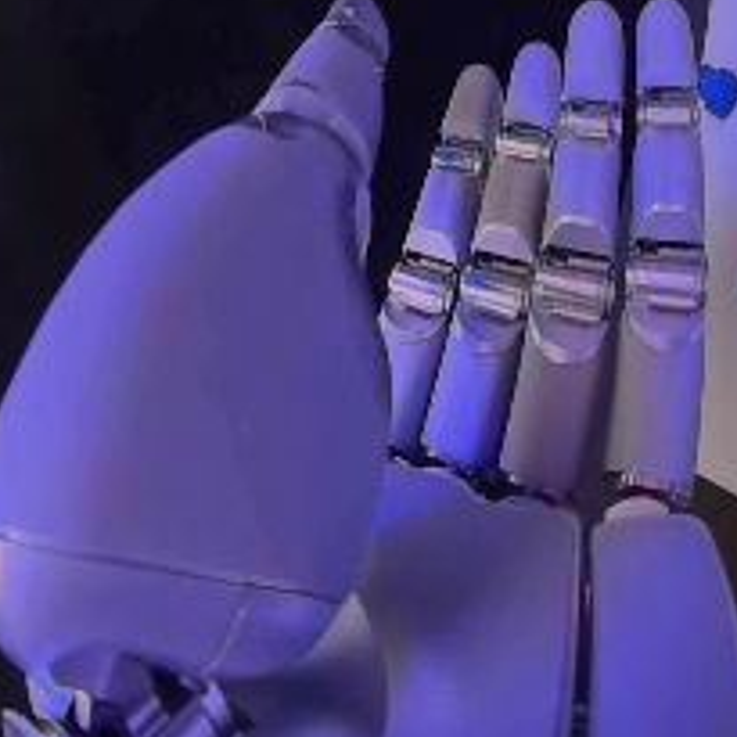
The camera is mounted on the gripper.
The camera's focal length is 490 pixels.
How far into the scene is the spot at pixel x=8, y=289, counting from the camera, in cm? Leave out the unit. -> 60.2
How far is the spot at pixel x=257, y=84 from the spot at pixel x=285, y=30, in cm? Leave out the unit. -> 7.6
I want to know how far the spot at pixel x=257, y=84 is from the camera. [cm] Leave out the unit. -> 59.6
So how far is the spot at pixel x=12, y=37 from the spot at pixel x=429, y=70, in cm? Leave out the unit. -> 68.2
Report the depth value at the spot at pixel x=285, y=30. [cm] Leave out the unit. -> 59.5
